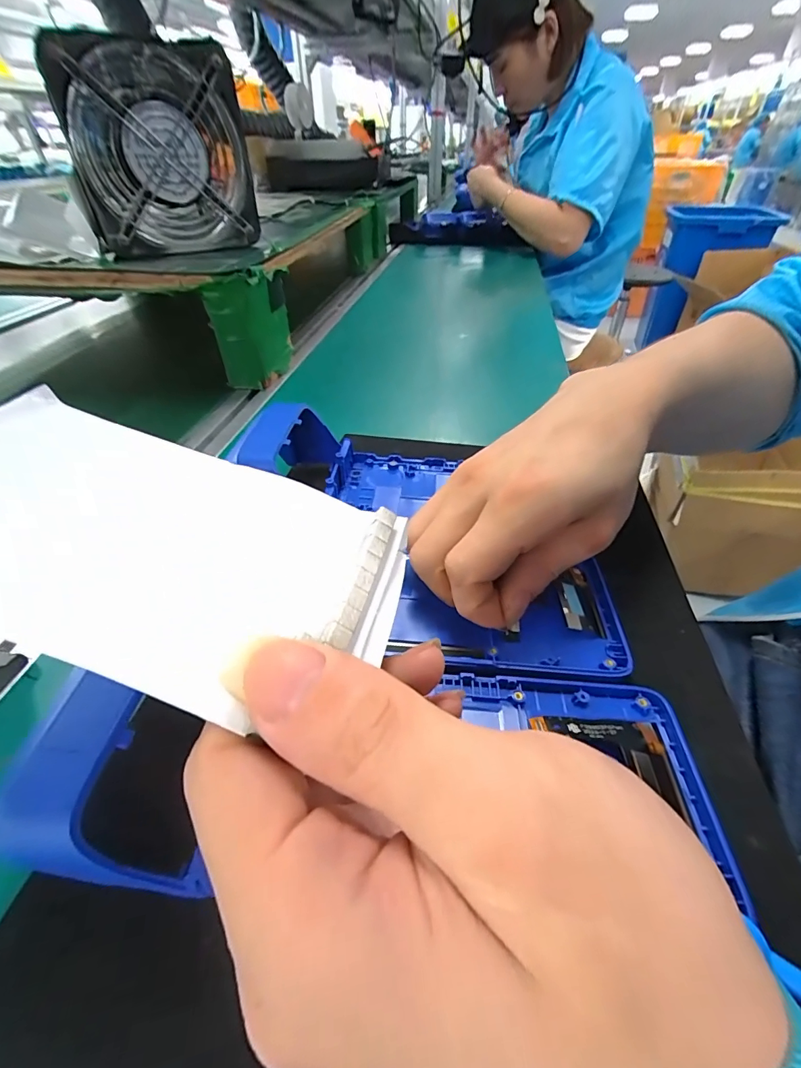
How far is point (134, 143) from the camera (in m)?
0.38
